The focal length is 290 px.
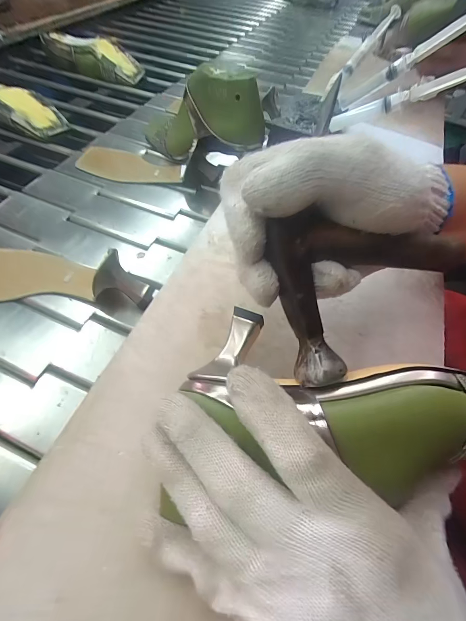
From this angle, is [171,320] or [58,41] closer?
[171,320]

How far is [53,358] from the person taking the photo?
279 mm

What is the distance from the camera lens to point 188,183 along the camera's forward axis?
16.92 inches

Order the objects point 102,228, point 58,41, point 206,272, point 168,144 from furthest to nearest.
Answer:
point 58,41
point 168,144
point 102,228
point 206,272

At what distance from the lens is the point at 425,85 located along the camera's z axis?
0.303 m

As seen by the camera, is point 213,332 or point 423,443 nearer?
point 423,443

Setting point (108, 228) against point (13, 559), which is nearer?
point (13, 559)

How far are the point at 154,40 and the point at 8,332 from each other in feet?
3.138

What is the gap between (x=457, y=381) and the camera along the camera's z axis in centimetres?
14.6

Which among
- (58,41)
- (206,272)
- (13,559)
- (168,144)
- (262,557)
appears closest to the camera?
(262,557)

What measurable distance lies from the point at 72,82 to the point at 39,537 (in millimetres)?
816

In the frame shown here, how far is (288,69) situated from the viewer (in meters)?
0.723

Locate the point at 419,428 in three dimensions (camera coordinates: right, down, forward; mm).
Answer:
(93, 59, 144)

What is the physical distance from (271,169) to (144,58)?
875 mm

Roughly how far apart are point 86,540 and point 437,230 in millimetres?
292

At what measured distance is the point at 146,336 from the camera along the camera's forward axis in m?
0.236

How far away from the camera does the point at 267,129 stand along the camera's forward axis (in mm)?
383

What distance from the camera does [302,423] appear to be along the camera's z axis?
0.134 m

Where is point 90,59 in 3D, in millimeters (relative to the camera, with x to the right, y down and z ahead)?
(-304, -534, 614)

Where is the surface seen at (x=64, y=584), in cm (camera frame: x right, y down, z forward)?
(-8.9, 14.6, 15.3)

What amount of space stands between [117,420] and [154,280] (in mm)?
175

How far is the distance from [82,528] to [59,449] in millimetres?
49

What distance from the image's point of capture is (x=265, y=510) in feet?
0.409
